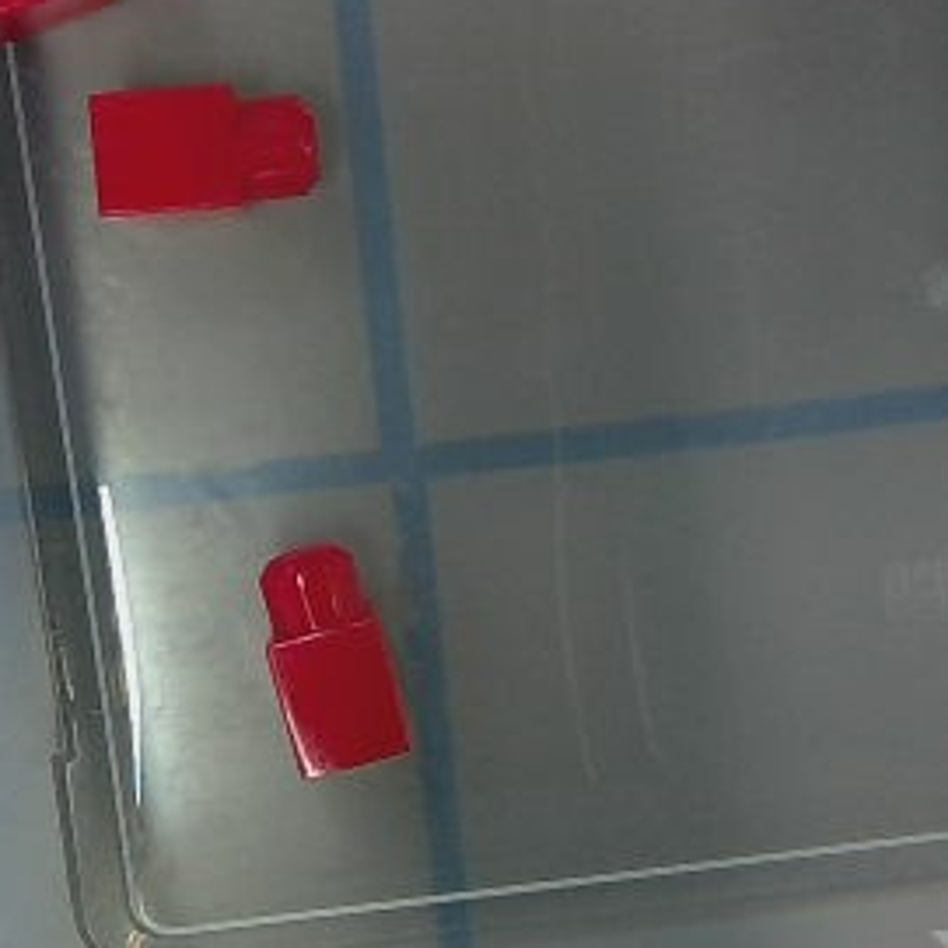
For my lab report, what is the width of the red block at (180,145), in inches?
1.2
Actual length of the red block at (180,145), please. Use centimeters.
5.7
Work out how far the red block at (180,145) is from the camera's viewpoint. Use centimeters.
40.9
